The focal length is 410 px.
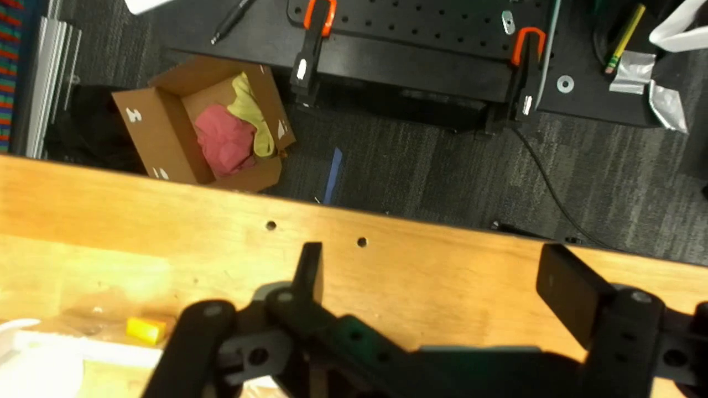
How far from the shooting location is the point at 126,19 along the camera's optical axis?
1204 mm

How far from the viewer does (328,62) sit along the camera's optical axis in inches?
17.83

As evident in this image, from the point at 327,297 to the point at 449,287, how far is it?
4.28 inches

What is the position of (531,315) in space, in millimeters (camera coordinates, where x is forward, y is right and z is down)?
(362, 157, 102)

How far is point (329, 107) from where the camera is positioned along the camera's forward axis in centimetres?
120.2

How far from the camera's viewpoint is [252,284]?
0.355 m

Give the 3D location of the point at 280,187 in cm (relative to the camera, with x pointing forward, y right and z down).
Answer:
(125.5, -23.2, -4.3)

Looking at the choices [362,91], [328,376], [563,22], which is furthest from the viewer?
[362,91]

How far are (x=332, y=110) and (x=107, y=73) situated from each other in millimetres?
685

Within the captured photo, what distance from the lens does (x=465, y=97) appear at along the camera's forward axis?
461 millimetres

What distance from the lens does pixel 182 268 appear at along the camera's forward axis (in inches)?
13.88

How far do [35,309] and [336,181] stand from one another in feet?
3.076

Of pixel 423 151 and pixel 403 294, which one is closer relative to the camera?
pixel 403 294

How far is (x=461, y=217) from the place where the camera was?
127.3 centimetres

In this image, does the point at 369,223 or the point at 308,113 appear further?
the point at 308,113

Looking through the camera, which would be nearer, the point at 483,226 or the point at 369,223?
the point at 369,223

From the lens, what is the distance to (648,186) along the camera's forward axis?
1.289 m

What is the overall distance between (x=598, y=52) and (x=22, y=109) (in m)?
1.366

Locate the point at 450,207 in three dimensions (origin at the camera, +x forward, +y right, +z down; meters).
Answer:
(1.268, 0.296, 0.019)

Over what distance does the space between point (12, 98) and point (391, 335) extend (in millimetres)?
1241

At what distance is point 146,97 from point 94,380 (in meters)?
0.830

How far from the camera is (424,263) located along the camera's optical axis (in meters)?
0.356

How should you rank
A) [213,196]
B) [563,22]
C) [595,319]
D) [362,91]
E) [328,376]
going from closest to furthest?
1. [328,376]
2. [595,319]
3. [213,196]
4. [563,22]
5. [362,91]
